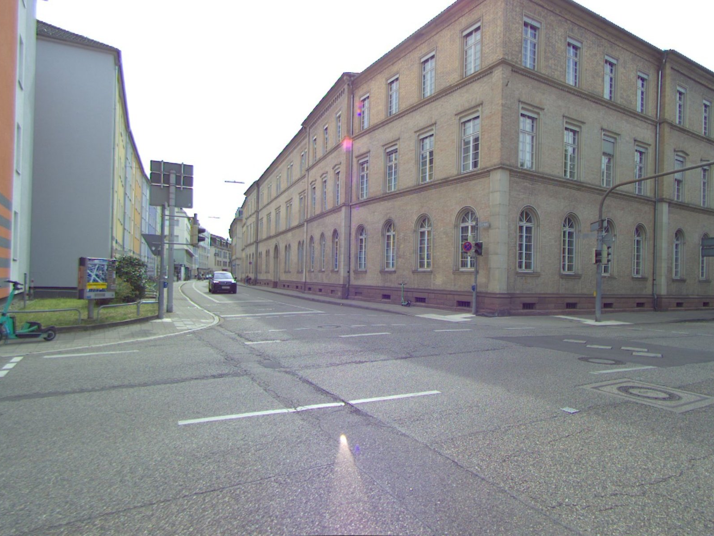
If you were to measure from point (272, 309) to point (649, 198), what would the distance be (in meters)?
21.3

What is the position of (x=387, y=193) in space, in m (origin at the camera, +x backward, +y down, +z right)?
(-24.76, -4.01, 1.67)

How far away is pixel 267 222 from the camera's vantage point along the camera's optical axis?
179 feet

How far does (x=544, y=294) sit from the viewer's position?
64.7 ft

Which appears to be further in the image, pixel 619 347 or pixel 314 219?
pixel 314 219

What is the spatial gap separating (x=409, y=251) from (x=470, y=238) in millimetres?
4138

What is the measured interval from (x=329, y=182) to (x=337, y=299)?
30.7 ft

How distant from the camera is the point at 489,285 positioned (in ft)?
60.0

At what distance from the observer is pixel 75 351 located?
7.94 metres

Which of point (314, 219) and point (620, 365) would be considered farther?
point (314, 219)

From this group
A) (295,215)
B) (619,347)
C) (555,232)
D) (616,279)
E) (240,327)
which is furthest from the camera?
(295,215)

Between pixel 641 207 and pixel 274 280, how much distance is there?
36844 millimetres

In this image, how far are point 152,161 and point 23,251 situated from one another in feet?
20.8

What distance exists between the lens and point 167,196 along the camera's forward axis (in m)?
16.1

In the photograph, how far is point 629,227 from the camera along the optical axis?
23.4m

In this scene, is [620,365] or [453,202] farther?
[453,202]

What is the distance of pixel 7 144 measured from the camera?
43.6ft

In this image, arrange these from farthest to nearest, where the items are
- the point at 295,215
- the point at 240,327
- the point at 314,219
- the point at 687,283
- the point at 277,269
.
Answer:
the point at 277,269, the point at 295,215, the point at 314,219, the point at 687,283, the point at 240,327

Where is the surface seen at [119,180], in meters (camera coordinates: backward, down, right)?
(-31.73, -6.10, -17.20)

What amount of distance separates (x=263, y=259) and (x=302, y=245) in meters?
20.1

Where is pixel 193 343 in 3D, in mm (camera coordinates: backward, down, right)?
(-9245, 1524, -3451)

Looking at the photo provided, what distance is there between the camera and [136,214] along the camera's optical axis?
155ft

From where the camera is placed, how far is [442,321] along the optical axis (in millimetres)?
14365
